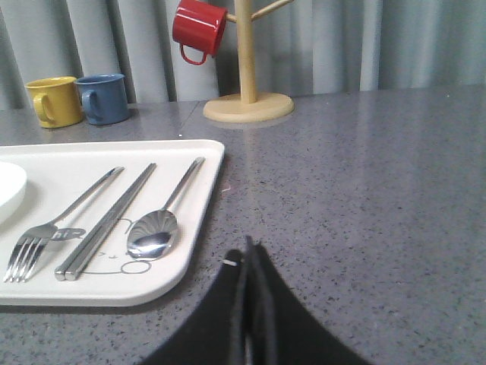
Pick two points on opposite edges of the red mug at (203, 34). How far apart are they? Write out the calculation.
True size ≈ 7.1 cm
Endpoints: (173, 26), (221, 39)
Size in the image = √((221 − 173)² + (39 − 26)²) = 50 px
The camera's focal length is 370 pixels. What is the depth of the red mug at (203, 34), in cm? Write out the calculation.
Distance = focal length × true size ÷ size in the image = 370 × 7.1 ÷ 50 = 52.5 cm
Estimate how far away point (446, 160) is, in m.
0.39
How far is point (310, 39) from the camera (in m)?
0.65
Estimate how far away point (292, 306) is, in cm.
8.0
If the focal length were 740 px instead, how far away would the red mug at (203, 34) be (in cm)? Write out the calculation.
Distance = focal length × true size ÷ size in the image = 740 × 7.1 ÷ 50 = 105.1 cm
